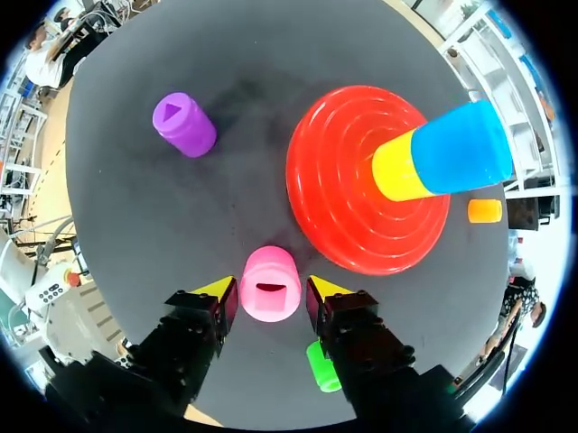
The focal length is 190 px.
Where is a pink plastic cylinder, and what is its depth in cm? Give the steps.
Location: (270, 282)
Edges: (238, 286), (300, 282)
Apparent size = sqrt((300 - 238)^2 + (286 - 282)^2) = 62 px
Real size ≈ 3.3 cm
Depth = focal length * real size / apparent size = 190 * 3.3 / 62 = 10.1 cm
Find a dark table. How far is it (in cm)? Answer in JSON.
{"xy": [171, 235], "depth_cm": 14.7}
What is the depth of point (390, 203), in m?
0.13
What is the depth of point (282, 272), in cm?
9.7
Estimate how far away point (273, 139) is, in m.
0.15
